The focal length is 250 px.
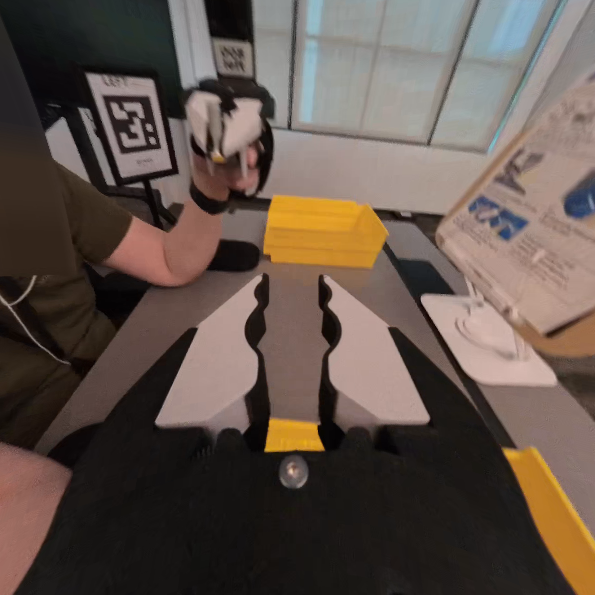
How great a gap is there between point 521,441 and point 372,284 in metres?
0.369

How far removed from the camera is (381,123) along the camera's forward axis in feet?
8.784

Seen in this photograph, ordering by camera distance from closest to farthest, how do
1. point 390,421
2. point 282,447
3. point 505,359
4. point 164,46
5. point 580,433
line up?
1. point 390,421
2. point 282,447
3. point 580,433
4. point 505,359
5. point 164,46

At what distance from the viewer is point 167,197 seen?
267.8 cm

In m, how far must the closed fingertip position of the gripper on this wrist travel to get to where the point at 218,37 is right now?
0.277

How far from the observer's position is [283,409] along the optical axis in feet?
1.138

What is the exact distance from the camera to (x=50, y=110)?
4.233 ft

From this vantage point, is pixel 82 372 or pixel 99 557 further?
pixel 82 372

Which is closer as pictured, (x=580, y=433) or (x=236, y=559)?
(x=236, y=559)

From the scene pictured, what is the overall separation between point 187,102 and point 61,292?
35.3 cm

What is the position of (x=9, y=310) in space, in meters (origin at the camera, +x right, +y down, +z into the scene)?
(-0.371, 0.017, 0.322)

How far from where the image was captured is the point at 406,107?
259.8 cm

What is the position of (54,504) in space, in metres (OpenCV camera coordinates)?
(-0.203, 0.173, 0.209)

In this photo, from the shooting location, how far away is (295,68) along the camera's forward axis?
237.0 centimetres

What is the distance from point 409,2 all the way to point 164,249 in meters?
3.186

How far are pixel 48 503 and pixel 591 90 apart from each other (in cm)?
77.9

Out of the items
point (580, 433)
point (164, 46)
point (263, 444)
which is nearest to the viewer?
point (263, 444)

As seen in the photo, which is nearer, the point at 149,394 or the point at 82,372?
the point at 149,394

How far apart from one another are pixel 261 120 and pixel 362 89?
9.965 feet

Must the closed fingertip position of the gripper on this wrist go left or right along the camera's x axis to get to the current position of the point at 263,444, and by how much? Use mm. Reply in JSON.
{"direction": "left", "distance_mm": 37}

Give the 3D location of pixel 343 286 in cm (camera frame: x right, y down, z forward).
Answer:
(10.7, -2.7, 58.5)

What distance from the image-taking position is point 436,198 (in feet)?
10.200

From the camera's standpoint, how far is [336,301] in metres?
0.109

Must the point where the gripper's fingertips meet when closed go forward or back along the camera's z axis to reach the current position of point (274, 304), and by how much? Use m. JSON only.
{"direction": "forward", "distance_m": 0.361}

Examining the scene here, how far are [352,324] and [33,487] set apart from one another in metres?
0.309

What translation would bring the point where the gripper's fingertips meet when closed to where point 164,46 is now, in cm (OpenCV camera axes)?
(-60.0, -112.0, 97.3)

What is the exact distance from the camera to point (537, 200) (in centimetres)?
36.0
